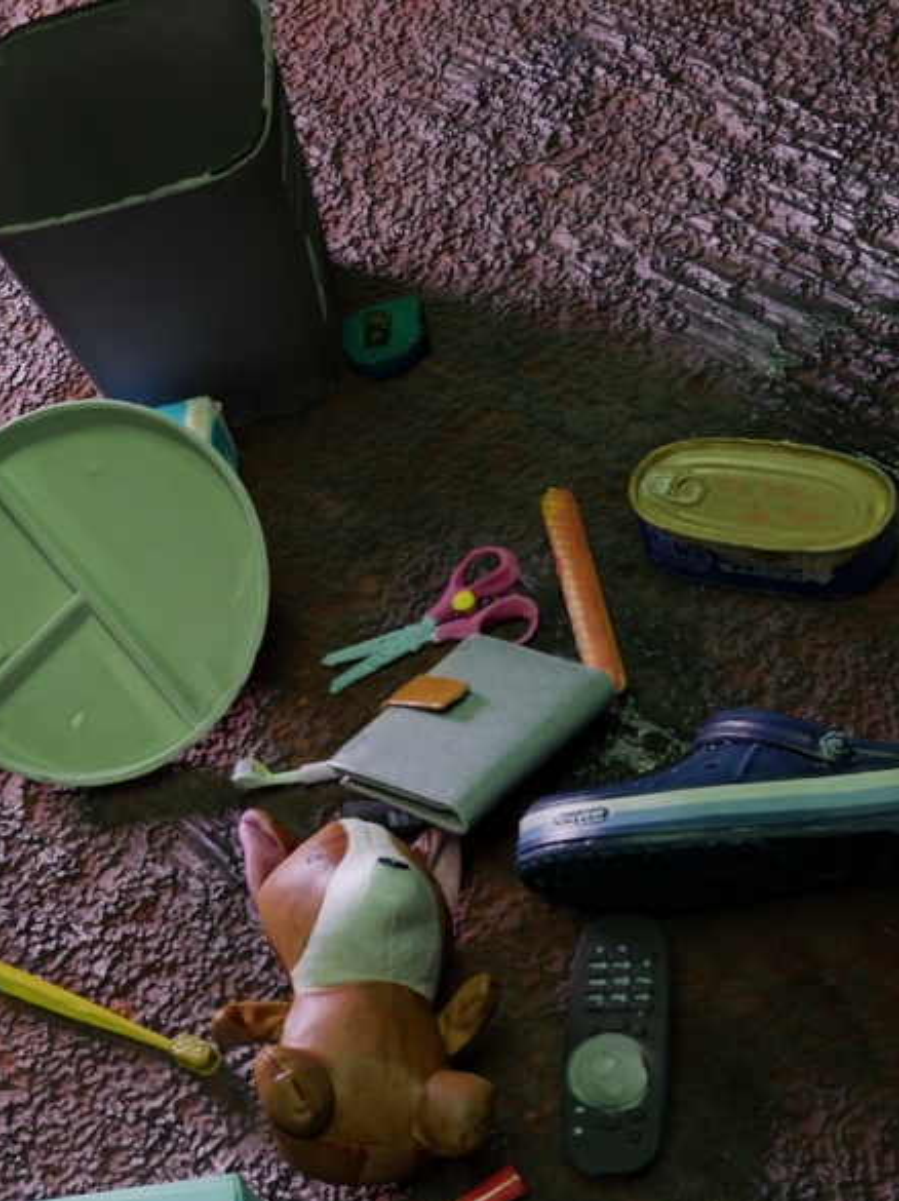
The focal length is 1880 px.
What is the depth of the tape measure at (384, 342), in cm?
122.7
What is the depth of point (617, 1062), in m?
0.909
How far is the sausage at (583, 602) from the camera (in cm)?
107.6
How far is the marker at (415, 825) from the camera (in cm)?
101.7
